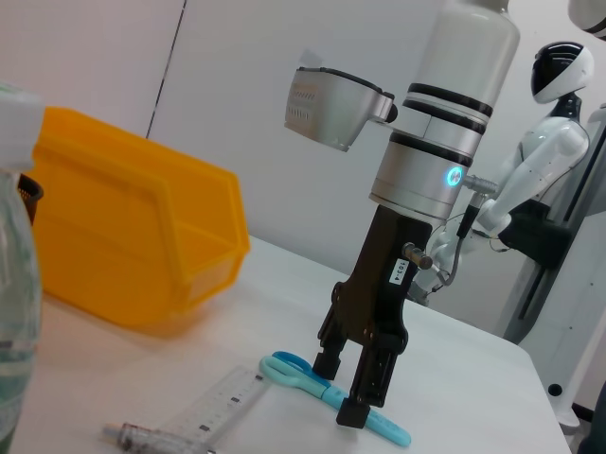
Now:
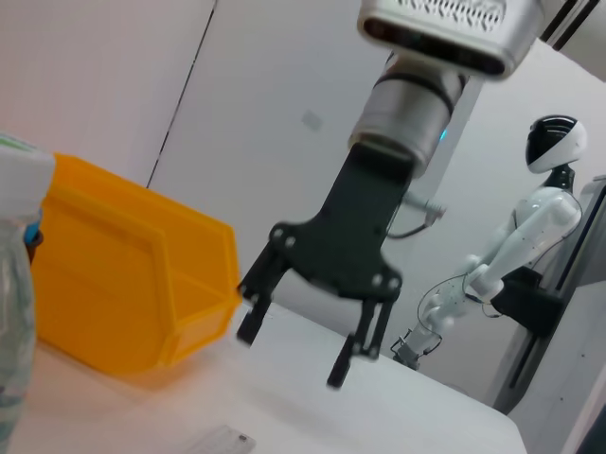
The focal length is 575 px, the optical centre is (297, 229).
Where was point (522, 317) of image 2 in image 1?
[530, 250]
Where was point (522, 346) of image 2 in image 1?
[530, 279]
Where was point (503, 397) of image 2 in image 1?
[512, 328]
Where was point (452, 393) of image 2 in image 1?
[463, 327]
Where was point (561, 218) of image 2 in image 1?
[568, 148]
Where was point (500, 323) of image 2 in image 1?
[508, 257]
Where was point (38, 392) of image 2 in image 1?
[53, 346]
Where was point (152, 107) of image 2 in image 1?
[145, 54]
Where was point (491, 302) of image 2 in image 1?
[499, 236]
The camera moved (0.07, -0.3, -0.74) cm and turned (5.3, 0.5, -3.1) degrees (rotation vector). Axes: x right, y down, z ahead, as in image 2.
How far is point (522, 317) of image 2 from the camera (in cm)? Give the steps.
Match in image 1: (530, 250)
Lens distortion: small
With the camera's turn undone = (530, 250) rotated by (-5.3, -0.5, 3.1) degrees = (523, 316)
Disparity in x = 523 - 522 = 1 px, too small to triangulate
Depth ≈ 187.7 cm
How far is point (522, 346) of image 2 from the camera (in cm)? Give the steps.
Match in image 1: (530, 279)
Lens distortion: small
With the camera's turn undone = (530, 279) rotated by (-5.3, -0.5, 3.1) degrees = (523, 345)
Disparity in x = 523 - 522 = 1 px, too small to triangulate
Depth ≈ 192.9 cm
